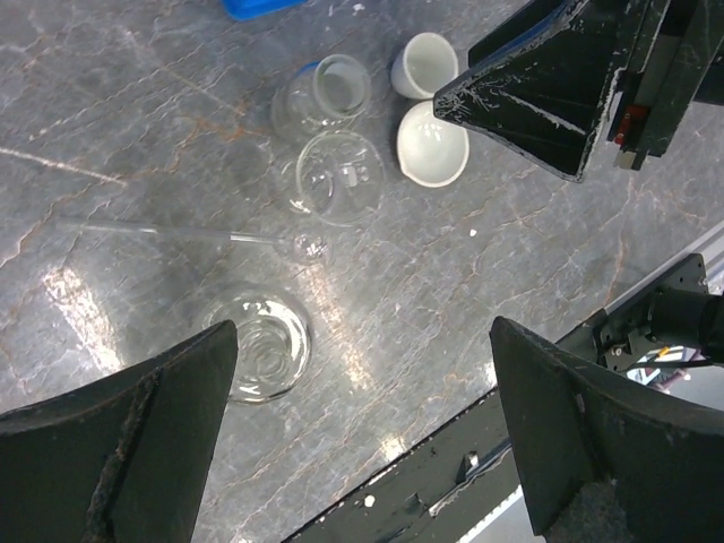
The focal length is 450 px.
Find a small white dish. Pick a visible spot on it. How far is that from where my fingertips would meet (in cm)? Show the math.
Where the fingertips would meet: at (363, 328), depth ≈ 14.9 cm
Small white dish: at (433, 146), depth ≈ 35.2 cm
Ahead = object depth - fingertip depth = 35.2 - 14.9 = 20.3 cm
Right of the fingertips ≈ 5.4 cm
Down from the fingertips ≈ -11.9 cm
Total distance = sqrt(ahead^2 + right^2 + down^2) = sqrt(20.3^2 + 5.4^2 + (-11.9)^2) = 24.1 cm
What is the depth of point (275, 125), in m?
0.311
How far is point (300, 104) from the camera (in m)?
0.273
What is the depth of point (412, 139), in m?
0.342
